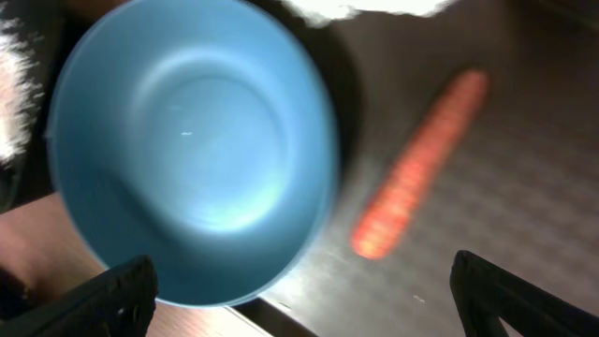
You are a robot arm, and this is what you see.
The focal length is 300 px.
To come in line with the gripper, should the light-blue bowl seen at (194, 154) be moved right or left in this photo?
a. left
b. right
b

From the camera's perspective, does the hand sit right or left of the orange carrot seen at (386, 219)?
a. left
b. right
a

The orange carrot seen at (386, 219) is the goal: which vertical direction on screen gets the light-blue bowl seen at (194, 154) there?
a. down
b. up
a

